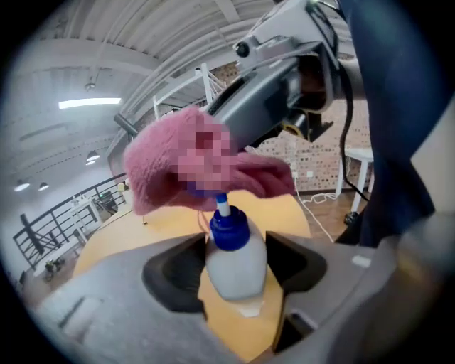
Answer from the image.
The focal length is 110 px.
Prompt: What's the camera depth reading for the soap dispenser at (232,255)? A rough figure will do.
Response: around 2 in

Prompt: The soap dispenser at (232,255) and the surface at (303,205): distance? A rough figure will do.
Response: around 62 in

Prompt: Give the depth of the surface at (303,205) relative to the camera. A rough figure will do.
Response: around 50 in

Prompt: Quick one: depth of the surface at (269,105)? A rough figure will do.
Response: around 3 in

Prompt: The surface at (249,130) — depth? A rough figure will do.
Response: around 3 in

